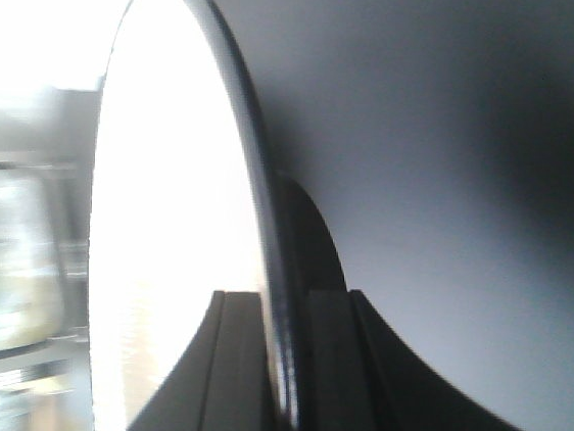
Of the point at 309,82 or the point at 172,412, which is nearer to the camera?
the point at 172,412

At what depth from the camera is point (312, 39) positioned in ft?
1.13

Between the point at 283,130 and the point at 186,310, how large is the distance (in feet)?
0.65

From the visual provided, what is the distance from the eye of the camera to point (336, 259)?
297mm

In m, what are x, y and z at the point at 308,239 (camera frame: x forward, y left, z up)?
(0.267, -0.012, -0.013)

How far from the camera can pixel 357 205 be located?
0.31 m

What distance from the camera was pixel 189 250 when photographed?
201mm

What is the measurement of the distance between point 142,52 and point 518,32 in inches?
6.65

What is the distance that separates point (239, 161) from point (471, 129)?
6.78 inches

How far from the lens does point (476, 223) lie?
243mm

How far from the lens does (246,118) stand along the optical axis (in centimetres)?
10.9

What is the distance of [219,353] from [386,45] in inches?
9.88

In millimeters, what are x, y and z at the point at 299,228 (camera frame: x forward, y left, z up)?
(267, -7, -7)

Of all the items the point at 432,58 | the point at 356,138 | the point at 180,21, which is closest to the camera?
the point at 180,21

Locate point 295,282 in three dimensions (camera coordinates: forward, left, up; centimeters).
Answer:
(9.4, -0.2, -1.2)

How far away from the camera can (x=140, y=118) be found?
195 mm

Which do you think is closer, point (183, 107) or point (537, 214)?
point (183, 107)

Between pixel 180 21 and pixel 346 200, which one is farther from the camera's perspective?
pixel 346 200

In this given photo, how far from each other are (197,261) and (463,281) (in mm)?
132

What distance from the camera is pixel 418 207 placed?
27.4 cm

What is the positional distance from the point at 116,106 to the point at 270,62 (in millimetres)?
200

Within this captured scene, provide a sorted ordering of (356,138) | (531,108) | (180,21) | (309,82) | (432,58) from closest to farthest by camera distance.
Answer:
(180,21) < (531,108) < (432,58) < (356,138) < (309,82)

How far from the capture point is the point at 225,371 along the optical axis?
3.27 inches
